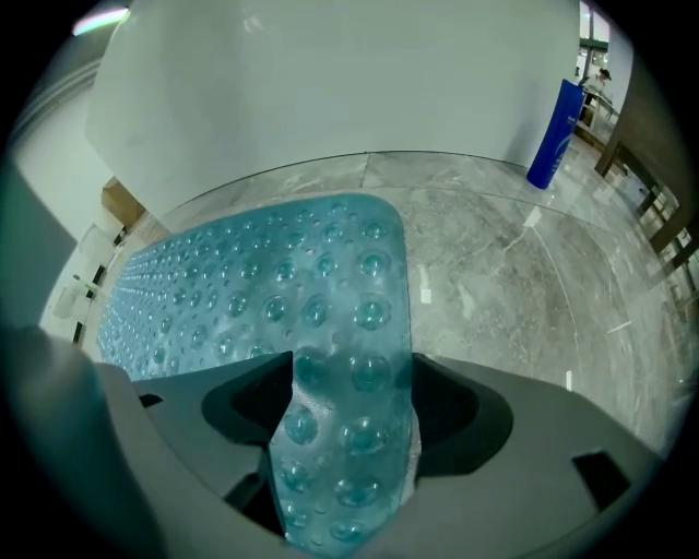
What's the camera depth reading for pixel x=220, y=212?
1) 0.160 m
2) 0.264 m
2

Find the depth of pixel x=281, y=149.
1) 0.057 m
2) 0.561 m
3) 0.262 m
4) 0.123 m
3

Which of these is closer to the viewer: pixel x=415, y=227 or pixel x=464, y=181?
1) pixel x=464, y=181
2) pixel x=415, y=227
2

